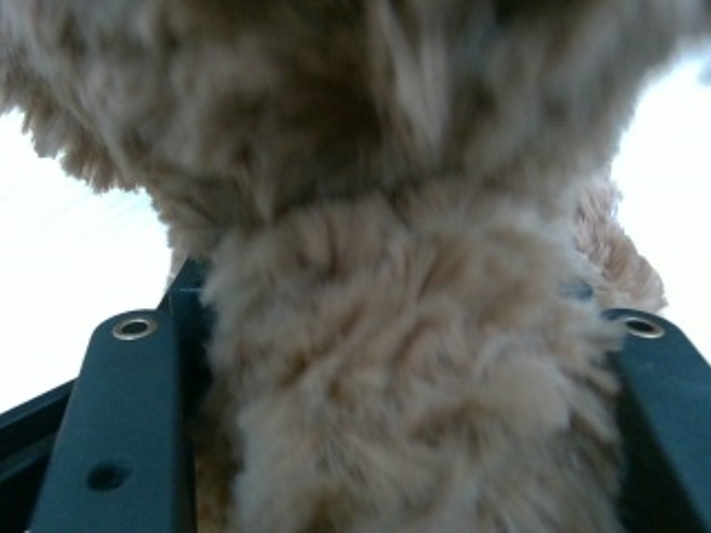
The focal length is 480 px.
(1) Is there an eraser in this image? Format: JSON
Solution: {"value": false}
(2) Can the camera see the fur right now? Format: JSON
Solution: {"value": true}
